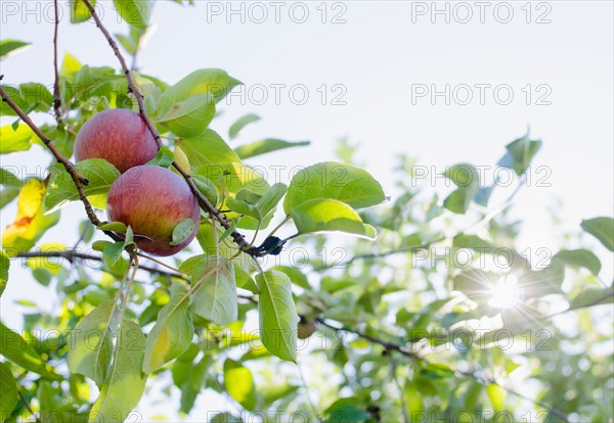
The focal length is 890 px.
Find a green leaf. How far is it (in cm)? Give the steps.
Pixel: (334, 186)
Opposite edges: (290, 186), (381, 186)
Size in the image = 381 − 290 = 91 px
Physical size ≈ 7.0 cm
Distance from the camera = focal length × physical size ÷ size in the image = 890 × 7.0 ÷ 91 = 68.5 cm
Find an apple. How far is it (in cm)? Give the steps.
Pixel: (152, 206)
Opposite edges: (121, 176), (189, 242)
Size in the image = √((189 − 121)² + (242 − 176)²) = 95 px
Physical size ≈ 7.3 cm
Distance from the camera = focal length × physical size ÷ size in the image = 890 × 7.3 ÷ 95 = 68.4 cm
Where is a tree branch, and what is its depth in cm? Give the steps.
Pixel: (94, 257)
Opposite edges: (16, 253), (188, 278)
Size in the image = √((188 − 16)² + (278 − 253)²) = 174 px
Physical size ≈ 17.3 cm
Distance from the camera = focal length × physical size ÷ size in the image = 890 × 17.3 ÷ 174 = 88.5 cm
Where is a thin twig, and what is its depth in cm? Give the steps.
Pixel: (434, 241)
Opposite edges: (317, 270), (522, 186)
Size in the image = √((522 − 317)² + (270 − 186)²) = 222 px
Physical size ≈ 23.9 cm
Distance from the camera = focal length × physical size ÷ size in the image = 890 × 23.9 ÷ 222 = 95.8 cm
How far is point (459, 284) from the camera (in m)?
0.94
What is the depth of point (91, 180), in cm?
69.8
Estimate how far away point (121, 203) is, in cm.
67.8
